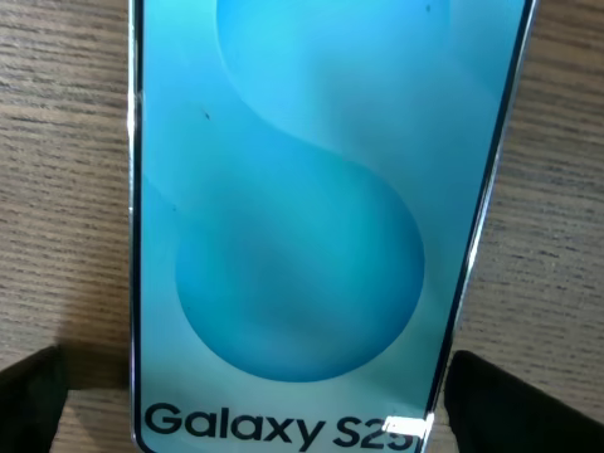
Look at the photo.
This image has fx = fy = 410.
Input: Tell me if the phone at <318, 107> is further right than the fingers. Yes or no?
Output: Yes.
